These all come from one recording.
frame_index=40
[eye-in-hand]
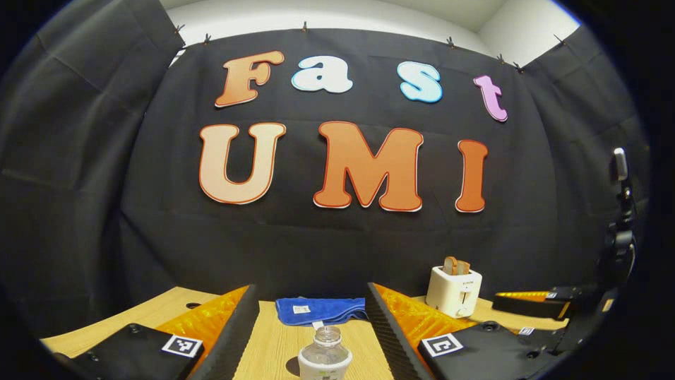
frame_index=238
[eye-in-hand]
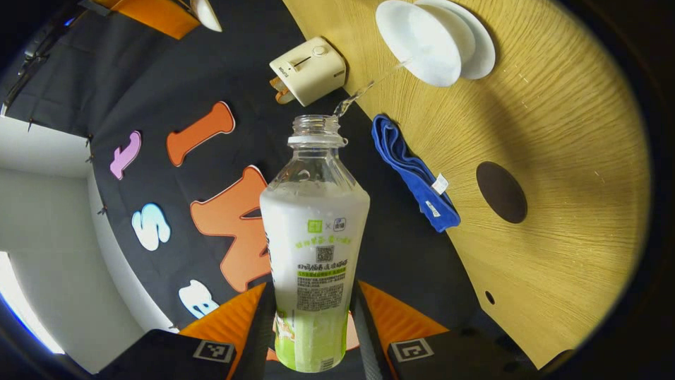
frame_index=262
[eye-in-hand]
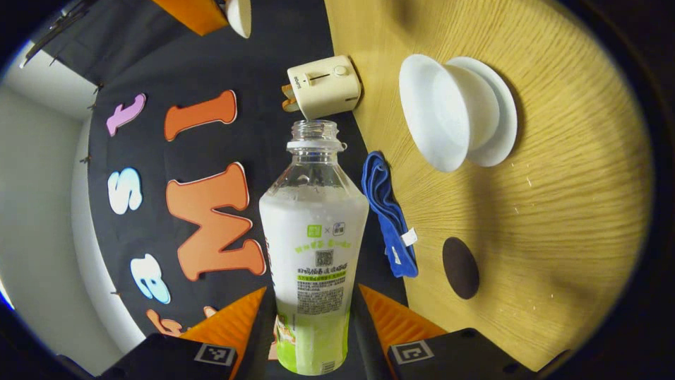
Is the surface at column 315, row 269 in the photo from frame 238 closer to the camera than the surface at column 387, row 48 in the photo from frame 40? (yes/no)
yes
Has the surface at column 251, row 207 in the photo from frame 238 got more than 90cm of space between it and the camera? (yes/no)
no
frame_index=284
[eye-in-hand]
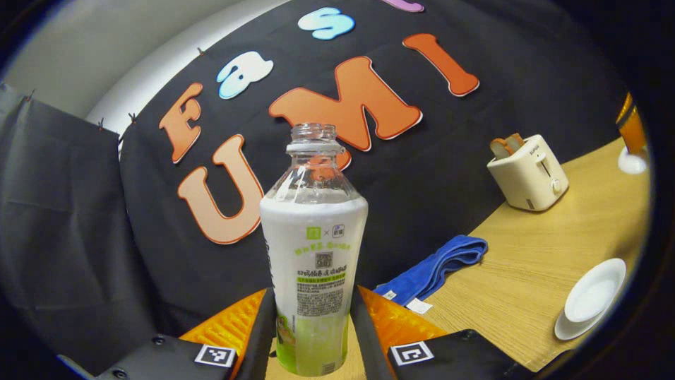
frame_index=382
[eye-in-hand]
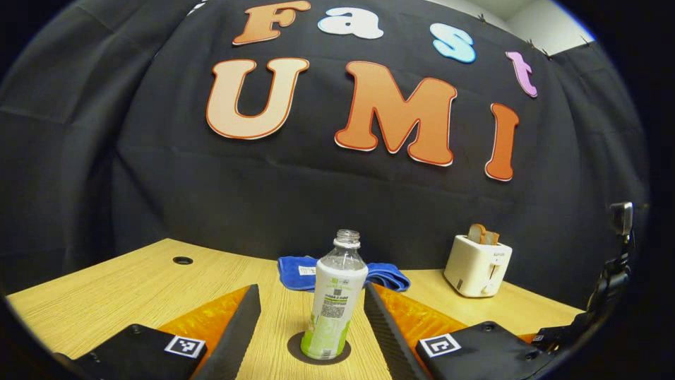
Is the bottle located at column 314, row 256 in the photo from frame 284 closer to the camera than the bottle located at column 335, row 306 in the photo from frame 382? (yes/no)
yes
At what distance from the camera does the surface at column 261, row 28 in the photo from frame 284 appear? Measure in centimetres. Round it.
76
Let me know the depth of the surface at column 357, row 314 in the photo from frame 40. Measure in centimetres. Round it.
59
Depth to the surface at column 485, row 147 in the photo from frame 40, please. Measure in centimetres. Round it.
80
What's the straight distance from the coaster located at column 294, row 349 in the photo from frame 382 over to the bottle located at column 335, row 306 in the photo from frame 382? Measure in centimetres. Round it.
14
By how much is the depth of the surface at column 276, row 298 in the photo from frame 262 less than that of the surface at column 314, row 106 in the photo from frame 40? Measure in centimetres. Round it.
66
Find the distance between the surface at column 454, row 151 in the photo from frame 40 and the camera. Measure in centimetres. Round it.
78
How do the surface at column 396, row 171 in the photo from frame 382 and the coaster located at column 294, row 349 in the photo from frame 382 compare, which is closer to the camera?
coaster located at column 294, row 349 in the photo from frame 382
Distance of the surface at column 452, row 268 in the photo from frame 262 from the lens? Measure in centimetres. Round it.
26
